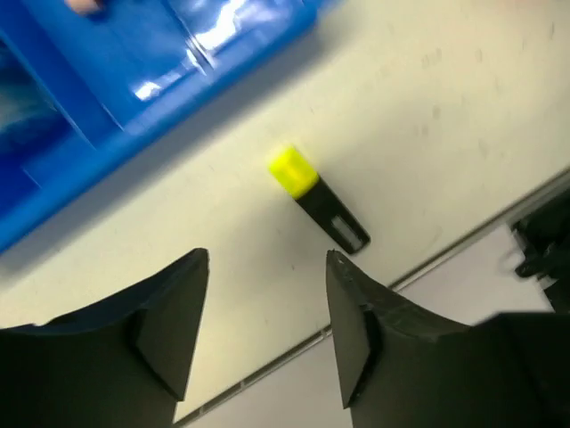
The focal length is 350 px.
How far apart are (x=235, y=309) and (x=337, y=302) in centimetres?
21.4

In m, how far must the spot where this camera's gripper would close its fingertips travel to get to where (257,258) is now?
0.155

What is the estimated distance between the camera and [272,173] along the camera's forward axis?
271mm

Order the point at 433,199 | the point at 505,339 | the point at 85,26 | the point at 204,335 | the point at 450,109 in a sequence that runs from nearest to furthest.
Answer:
the point at 505,339 < the point at 85,26 < the point at 450,109 < the point at 433,199 < the point at 204,335

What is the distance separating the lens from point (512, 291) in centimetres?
32.1

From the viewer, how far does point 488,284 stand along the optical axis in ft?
1.042

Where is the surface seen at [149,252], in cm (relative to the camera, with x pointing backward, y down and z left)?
(-29.7, 3.0, 11.0)

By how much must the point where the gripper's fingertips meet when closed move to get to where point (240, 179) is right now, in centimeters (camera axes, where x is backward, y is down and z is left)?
(-13.3, -4.7, 2.5)

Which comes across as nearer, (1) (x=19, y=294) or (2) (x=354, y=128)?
(2) (x=354, y=128)

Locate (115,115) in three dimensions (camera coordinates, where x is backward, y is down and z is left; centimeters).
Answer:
(-25.9, -7.6, 12.1)

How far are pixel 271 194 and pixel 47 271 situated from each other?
8.03 inches

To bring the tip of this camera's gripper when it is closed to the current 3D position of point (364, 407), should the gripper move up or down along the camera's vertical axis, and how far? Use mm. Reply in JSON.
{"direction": "down", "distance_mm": 28}

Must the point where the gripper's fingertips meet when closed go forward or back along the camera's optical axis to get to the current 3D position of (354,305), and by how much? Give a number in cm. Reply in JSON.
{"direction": "back", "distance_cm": 5.9}

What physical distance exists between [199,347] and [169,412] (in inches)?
9.39

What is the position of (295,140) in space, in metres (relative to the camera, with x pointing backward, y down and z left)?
(-0.275, -0.060, -0.013)

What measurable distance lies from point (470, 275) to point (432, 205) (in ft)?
0.255

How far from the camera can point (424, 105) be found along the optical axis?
271 mm

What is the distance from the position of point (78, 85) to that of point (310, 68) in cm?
16.5

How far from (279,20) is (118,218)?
199mm

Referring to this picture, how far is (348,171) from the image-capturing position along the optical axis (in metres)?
0.284

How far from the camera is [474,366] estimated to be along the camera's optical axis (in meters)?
0.041

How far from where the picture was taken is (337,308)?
119 millimetres

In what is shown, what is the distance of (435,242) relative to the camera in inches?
12.03

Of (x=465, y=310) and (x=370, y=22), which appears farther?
(x=465, y=310)

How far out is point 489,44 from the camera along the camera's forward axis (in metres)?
0.260

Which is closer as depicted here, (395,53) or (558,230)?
(395,53)

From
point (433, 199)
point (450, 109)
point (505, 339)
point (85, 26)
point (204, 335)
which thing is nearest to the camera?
point (505, 339)
